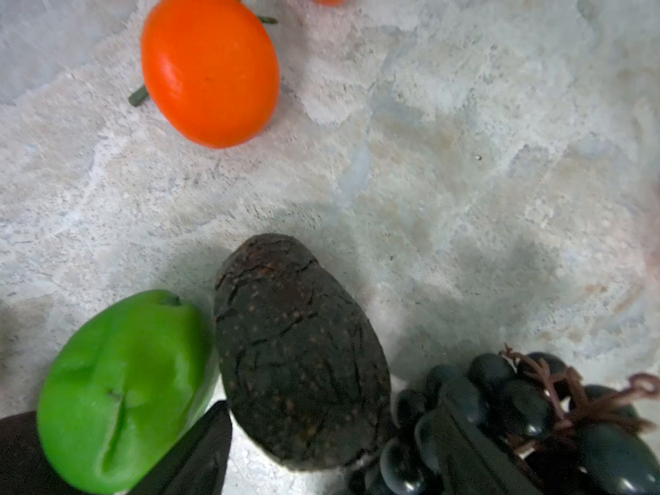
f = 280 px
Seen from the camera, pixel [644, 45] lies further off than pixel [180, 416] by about 4 centimetres.
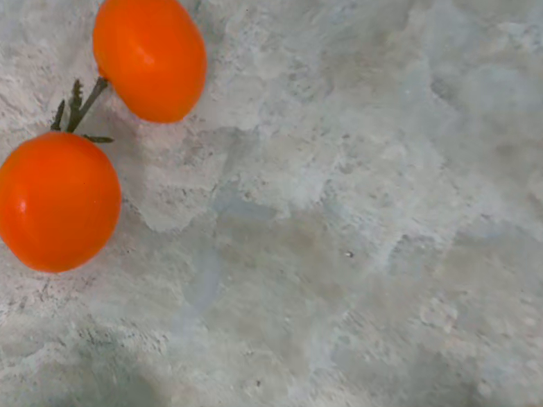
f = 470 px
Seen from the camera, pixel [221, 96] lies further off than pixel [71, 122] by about 3 centimetres.
